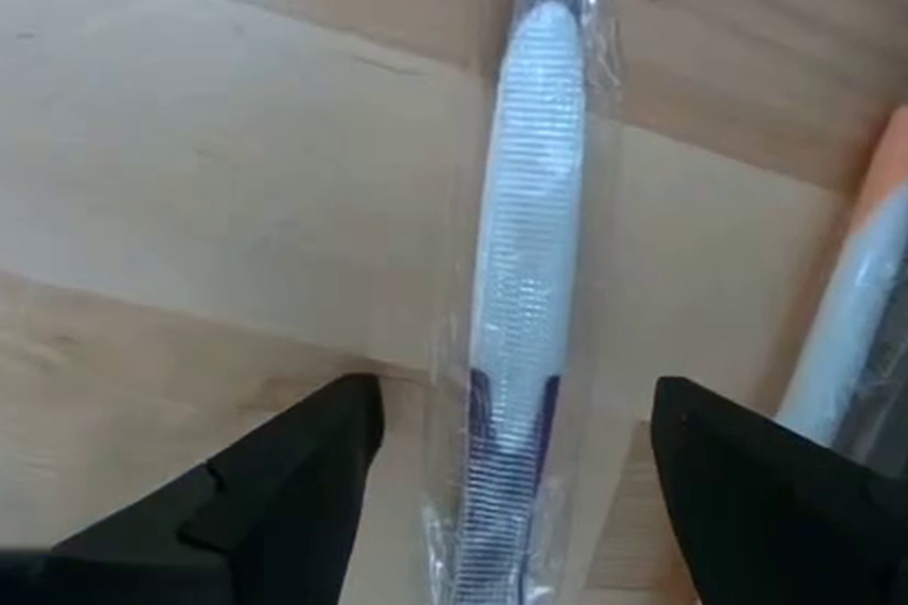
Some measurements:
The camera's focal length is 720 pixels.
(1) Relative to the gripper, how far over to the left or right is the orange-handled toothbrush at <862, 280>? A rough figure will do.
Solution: 2 inches to the right.
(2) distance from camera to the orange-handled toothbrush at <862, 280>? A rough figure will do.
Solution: 4 inches.
